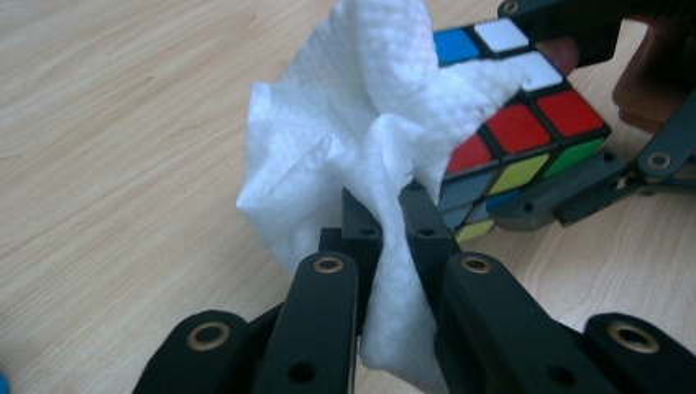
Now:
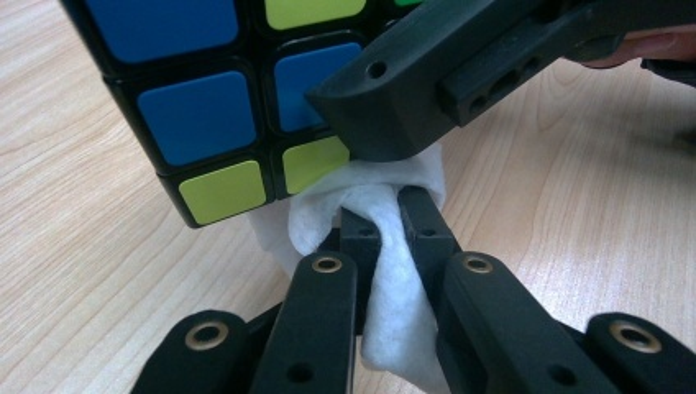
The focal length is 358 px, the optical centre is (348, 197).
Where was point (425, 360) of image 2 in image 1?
moved
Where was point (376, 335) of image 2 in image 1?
moved
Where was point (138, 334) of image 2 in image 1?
hidden
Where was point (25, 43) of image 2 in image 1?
[195, 42]
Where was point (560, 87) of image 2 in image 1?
hidden
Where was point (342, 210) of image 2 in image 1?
moved
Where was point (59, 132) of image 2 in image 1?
[229, 119]
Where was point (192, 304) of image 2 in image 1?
hidden
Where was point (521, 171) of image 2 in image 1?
hidden
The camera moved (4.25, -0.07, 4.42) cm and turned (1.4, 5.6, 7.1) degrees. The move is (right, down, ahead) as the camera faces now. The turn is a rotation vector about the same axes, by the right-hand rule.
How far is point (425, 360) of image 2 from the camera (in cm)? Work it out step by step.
Match in image 1: it moved, so can't triangulate
Depth by eye: about 8.8 cm
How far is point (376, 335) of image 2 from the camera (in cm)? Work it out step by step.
Match in image 1: it moved, so can't triangulate
Depth by eye: about 8.5 cm
